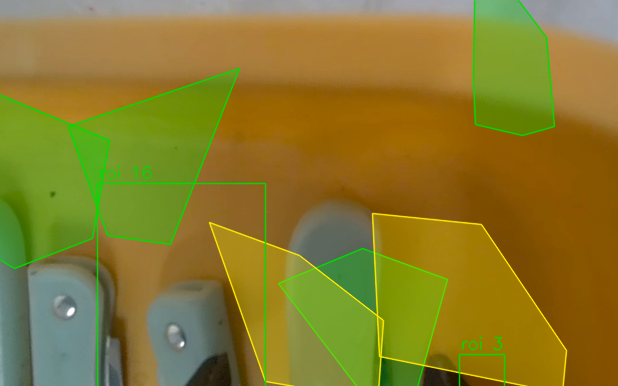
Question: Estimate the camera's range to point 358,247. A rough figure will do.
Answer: That's 3in.

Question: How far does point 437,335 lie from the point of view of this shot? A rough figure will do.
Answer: 4in.

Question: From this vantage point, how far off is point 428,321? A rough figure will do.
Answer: Its depth is about 4in.

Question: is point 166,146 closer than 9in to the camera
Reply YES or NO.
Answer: YES

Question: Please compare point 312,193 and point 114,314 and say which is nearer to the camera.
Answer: Point 312,193 is nearer.

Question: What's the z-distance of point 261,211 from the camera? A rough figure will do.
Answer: Roughly 4in.

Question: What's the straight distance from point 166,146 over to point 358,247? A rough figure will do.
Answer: Best guess: 2in.

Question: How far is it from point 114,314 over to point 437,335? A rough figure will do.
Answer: roughly 3in

